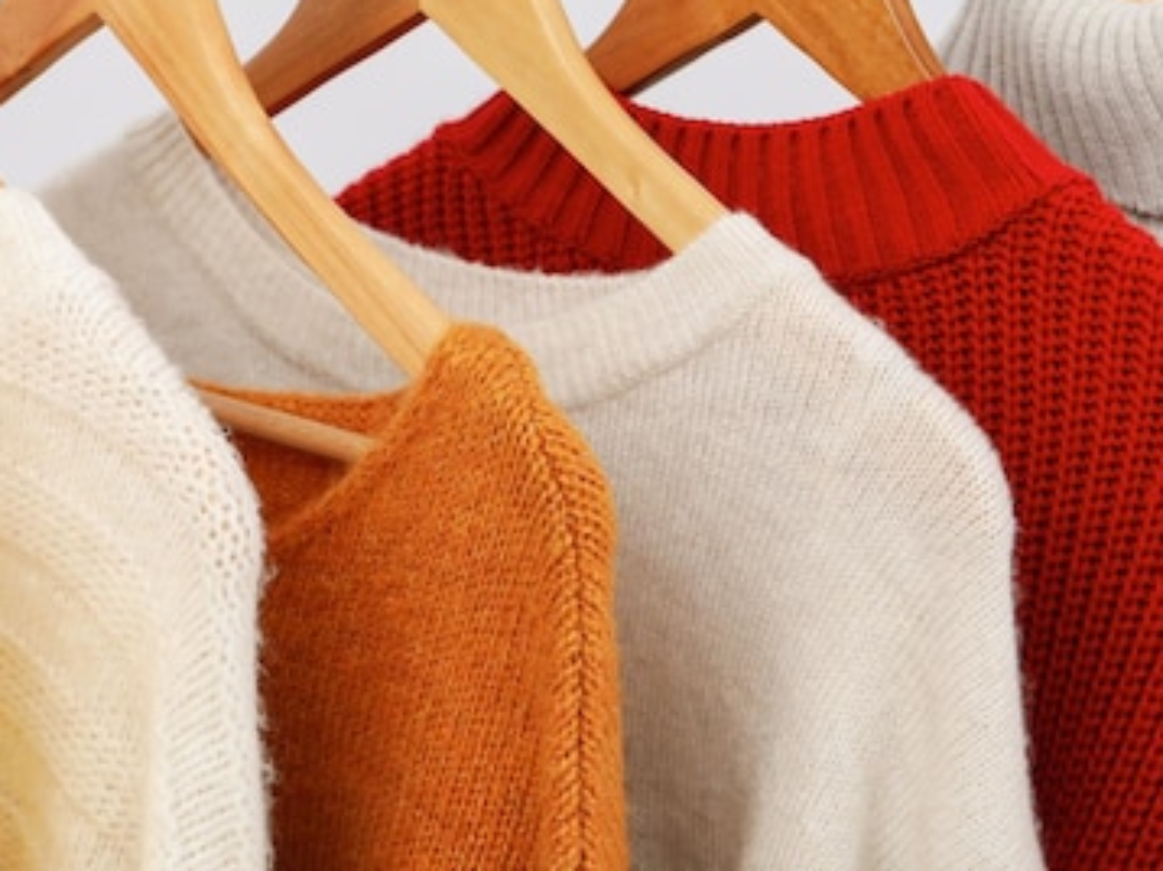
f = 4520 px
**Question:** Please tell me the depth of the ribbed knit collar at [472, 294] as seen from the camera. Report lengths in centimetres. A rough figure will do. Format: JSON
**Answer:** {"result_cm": 131}

